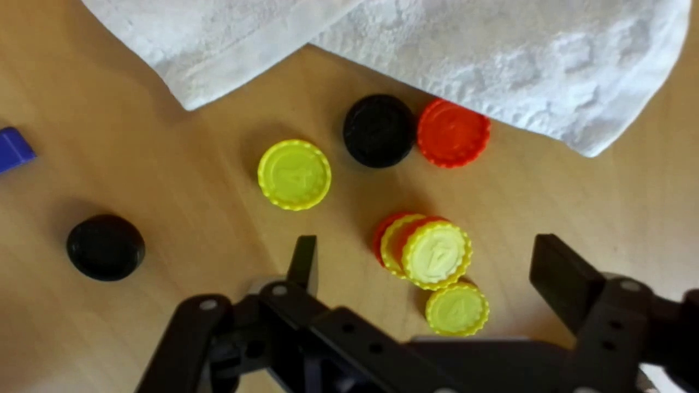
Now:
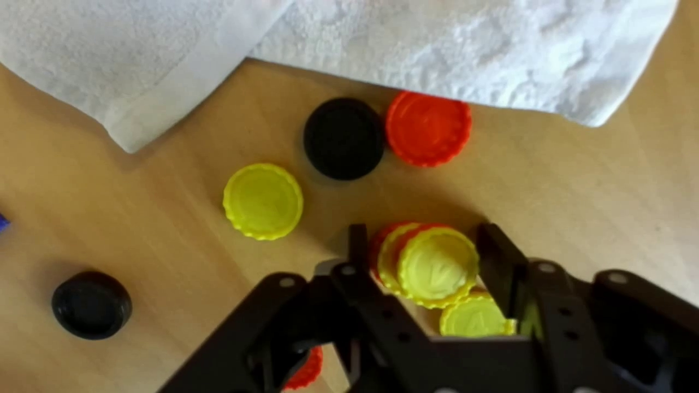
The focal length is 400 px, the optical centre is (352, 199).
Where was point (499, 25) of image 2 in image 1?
[534, 60]
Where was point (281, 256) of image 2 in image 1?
[298, 226]
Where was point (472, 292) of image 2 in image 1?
[459, 281]
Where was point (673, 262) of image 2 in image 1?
hidden
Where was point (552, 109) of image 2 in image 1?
[559, 137]
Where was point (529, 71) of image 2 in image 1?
[549, 102]
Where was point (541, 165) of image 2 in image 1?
[536, 182]
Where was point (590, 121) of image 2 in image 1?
[586, 152]
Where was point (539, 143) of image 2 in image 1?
[538, 162]
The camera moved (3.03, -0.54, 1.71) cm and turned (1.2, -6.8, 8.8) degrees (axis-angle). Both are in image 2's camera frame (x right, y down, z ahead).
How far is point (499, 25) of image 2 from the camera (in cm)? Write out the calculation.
Match in image 1: (534, 60)
Lens distortion: small
With the camera's turn undone = (534, 60) rotated by (-1.2, 6.8, -8.8) degrees = (568, 30)
Parallax in x = 568 - 499 = 69 px
Pixels from centre = 568 - 352 = 216 px
Depth = (focal length * move right - pixels from centre * move ahead) / parallax = (400 * 3.03 - 216 * 1.71) / 69 = (1212 - 369.36) / 69 = 842.64 / 69 = 12.2 cm
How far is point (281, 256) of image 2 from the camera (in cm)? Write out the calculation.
Match in image 1: (298, 226)
Lens distortion: small
With the camera's turn undone = (298, 226) rotated by (-1.2, 6.8, -8.8) degrees = (351, 238)
Parallax in x = 351 - 281 = 70 px
Pixels from centre = 351 - 352 = -1 px
Depth = (focal length * move right - pixels from centre * move ahead) / parallax = (400 * 3.03 - (-1) * 1.71) / 70 = (1212 - (-1.71)) / 70 = 1213.71 / 70 = 17.3 cm
